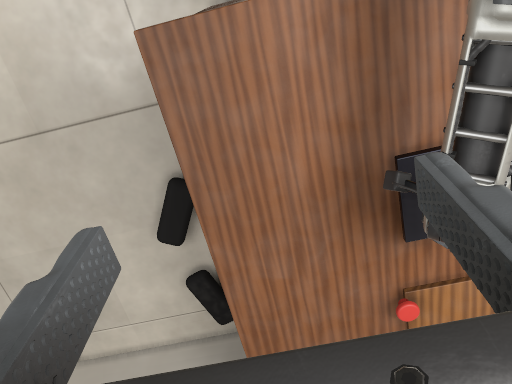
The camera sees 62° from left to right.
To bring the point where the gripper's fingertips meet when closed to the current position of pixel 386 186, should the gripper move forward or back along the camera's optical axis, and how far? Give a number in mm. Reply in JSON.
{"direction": "forward", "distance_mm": 364}

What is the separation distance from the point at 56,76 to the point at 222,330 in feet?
3.992

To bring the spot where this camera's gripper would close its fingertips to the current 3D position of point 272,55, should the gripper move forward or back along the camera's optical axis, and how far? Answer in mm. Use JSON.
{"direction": "forward", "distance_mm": 383}

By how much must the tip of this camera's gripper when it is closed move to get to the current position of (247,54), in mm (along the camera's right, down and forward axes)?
(-12, -181, 383)

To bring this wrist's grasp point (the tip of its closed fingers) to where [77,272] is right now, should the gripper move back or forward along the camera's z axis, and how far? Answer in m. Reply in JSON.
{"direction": "back", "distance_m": 0.021}

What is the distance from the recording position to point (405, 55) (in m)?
0.536

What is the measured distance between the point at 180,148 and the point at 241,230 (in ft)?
0.510

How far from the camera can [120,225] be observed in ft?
5.424

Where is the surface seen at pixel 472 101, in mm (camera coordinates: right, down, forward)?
(181, -76, 357)

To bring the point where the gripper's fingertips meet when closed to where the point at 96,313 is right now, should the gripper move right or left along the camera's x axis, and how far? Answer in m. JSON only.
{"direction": "left", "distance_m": 0.052}

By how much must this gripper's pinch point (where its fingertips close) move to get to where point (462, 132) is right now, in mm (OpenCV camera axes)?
(176, -59, 212)

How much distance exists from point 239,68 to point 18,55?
3.787 feet

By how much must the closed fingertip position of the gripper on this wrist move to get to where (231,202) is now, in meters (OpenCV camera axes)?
(-0.037, 0.007, 0.474)

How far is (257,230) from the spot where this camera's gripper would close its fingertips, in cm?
49.7

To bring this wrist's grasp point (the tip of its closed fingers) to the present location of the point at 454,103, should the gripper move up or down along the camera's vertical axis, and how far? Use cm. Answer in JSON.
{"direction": "up", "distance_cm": 8.3}

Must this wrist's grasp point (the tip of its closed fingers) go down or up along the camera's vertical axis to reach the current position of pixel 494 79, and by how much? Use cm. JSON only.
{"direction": "up", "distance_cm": 9.8}

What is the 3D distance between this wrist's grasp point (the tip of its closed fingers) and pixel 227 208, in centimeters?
48.0

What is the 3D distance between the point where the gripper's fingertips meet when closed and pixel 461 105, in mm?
277

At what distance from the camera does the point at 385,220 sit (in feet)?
2.099

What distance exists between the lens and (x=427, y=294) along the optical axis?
2.249ft
